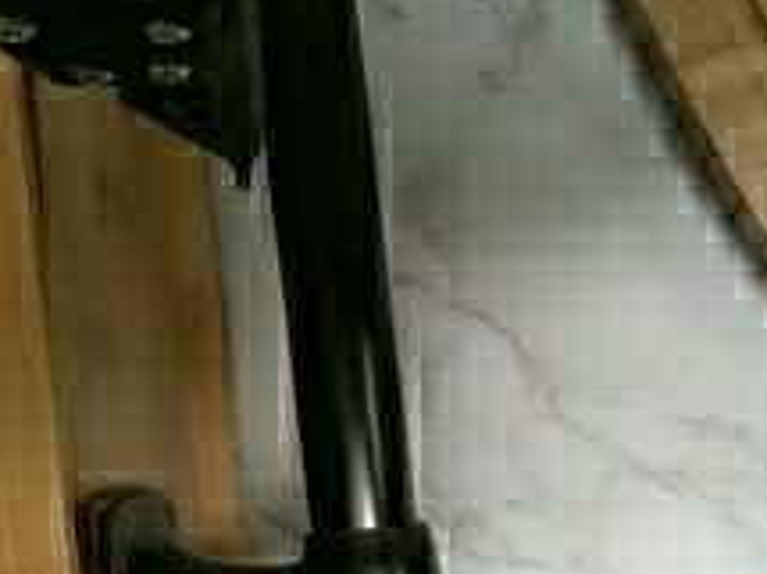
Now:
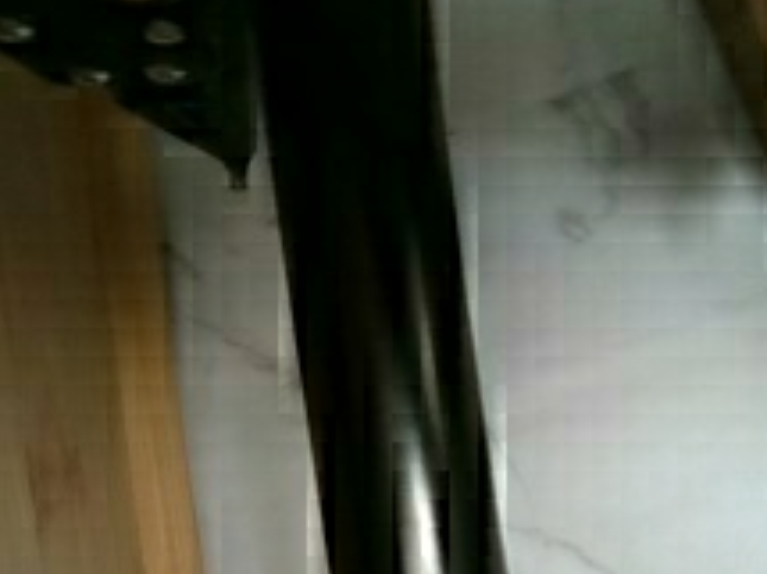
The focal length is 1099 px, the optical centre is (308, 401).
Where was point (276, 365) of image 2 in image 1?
hidden
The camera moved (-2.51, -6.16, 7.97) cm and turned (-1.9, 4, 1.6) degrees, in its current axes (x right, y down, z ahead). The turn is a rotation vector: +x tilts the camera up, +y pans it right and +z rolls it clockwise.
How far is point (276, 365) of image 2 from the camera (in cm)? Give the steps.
In image 1: hidden, so can't triangulate
Depth ≈ 21.9 cm
